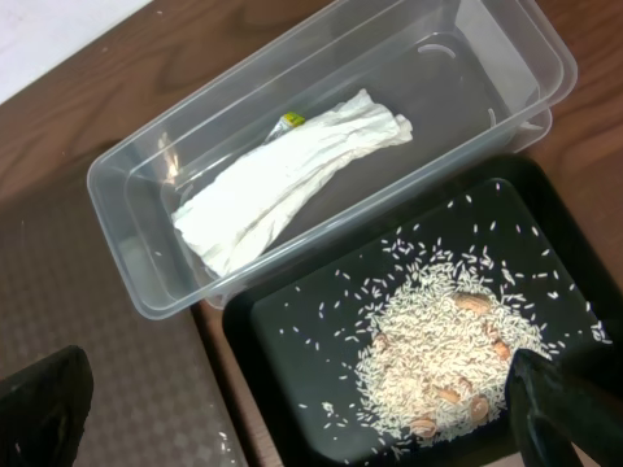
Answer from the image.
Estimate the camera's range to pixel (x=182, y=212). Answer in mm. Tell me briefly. Measured from the camera, pixel (x=182, y=212) is 350 millimeters away.
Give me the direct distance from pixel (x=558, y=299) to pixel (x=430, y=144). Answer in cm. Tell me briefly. The segment joining pixel (x=558, y=299) and pixel (x=430, y=144) has a length of 15.4 centimeters.
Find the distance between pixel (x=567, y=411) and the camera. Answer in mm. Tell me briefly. The depth of pixel (x=567, y=411) is 77 millimeters.
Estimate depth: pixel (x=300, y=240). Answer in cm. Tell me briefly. The depth of pixel (x=300, y=240) is 28.5 centimeters.
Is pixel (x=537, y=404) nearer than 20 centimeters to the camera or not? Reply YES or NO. YES
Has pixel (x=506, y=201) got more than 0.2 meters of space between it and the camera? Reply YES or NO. YES
